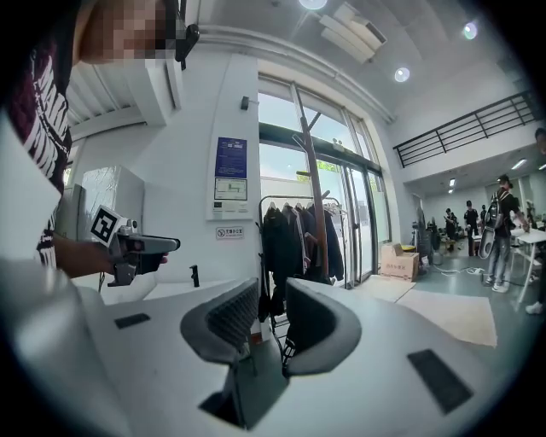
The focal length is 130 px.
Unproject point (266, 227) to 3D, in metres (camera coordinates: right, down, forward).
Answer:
(-0.056, 0.095, 1.173)

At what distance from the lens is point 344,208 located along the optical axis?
213.7 cm

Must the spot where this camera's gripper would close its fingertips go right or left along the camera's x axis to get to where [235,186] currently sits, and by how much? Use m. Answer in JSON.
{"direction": "left", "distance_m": 0.341}

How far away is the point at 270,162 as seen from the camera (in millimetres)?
1723

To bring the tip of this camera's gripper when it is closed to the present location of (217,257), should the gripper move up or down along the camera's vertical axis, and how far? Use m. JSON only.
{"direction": "down", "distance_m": 0.302}

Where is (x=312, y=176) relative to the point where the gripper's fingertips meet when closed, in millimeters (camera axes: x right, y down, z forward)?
(166, -216, 381)

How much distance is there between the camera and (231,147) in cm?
117.5

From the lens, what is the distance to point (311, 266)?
0.45 meters

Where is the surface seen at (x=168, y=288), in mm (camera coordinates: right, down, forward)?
(-830, 566, 782)

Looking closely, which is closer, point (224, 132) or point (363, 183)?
point (224, 132)

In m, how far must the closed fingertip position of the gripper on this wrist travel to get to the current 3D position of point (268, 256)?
1.06

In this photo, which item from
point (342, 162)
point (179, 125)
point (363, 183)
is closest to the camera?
point (179, 125)

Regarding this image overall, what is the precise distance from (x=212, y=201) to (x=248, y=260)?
2.058ft

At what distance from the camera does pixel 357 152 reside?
8.670 feet

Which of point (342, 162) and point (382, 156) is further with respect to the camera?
point (382, 156)

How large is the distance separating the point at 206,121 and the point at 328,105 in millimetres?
3384

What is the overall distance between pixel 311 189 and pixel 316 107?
2328 mm

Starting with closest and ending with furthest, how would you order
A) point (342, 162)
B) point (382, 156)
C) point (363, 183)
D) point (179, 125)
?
point (179, 125)
point (342, 162)
point (363, 183)
point (382, 156)

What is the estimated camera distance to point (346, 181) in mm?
2203

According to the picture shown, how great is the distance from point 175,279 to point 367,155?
458.0cm

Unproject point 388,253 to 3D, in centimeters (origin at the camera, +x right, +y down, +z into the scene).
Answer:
(234.5, 74.7, 203.7)

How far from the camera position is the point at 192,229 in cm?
101.0

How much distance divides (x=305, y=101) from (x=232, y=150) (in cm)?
259.2

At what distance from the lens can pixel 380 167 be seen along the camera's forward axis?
2827 millimetres

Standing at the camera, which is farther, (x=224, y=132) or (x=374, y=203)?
(x=374, y=203)

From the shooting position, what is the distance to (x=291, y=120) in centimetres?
202.6

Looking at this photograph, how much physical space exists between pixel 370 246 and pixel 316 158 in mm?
2162
